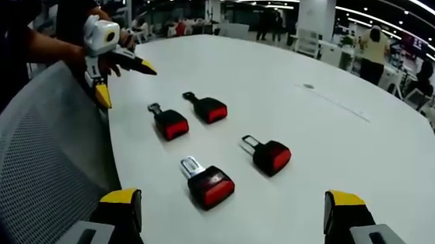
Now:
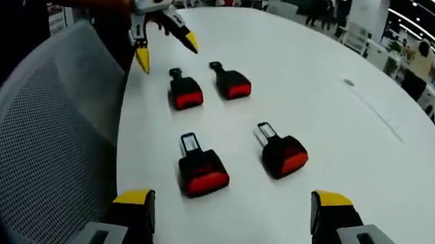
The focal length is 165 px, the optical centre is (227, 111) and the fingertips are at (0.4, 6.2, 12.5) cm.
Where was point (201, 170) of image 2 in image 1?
[210, 183]
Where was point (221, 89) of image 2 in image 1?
[200, 116]
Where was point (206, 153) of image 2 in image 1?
[208, 169]
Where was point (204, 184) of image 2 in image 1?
[216, 195]
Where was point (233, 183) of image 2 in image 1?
[237, 188]
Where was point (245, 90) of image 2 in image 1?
[222, 112]
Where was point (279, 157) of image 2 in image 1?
[268, 158]
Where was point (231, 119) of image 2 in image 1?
[216, 139]
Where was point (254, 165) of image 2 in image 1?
[248, 170]
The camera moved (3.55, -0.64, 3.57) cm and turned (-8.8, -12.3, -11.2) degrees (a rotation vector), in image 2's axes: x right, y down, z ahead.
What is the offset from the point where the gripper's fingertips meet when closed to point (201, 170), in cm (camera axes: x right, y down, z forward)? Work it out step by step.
Match in image 1: (210, 183)
Lens distortion: small
Corrected for the turn = (210, 183) rotated by (8.8, 12.3, 11.2) degrees = (235, 153)
Shift in x = 235 - 201 = 34 px
Pixels from centre = 235 - 227 = 8 px
Depth = (focal length * move right - pixels from centre * move ahead) / shift = (165 * 3.55 - 8 * 3.57) / 34 = (585.75 - 28.56) / 34 = 557.19 / 34 = 16.4 cm
Right of the camera: about -2.7 cm
Down from the camera: about 6.1 cm
From the fingertips = (right, down, depth) - fingertips = (-2.7, 6.1, 16.4) - (0.4, 6.2, 12.5) = (-3.1, -0.1, 3.9) cm
Between the fingers? no
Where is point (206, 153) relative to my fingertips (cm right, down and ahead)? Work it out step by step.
Match in image 1: (208, 169)
Lens distortion: small
Corrected for the turn = (208, 169) rotated by (8.8, 12.3, 11.2) degrees = (235, 140)
Shift in x = 235 - 206 = 29 px
Pixels from centre = 235 - 227 = 8 px
Depth = (focal length * move right - pixels from centre * move ahead) / shift = (165 * 3.55 - 8 * 3.57) / 29 = (585.75 - 28.56) / 29 = 557.19 / 29 = 19.2 cm
Right of the camera = (x - centre x) * depth / focal length = (206 - 227) * 19.2 / 165 = -2.4 cm
Down from the camera = (y - centre y) * depth / focal length = (153 - 111) * 19.2 / 165 = 4.9 cm
From the fingertips = (right, down, depth) - fingertips = (-2.4, 4.9, 19.2) - (0.4, 6.2, 12.5) = (-2.8, -1.3, 6.7) cm
Between the fingers? no
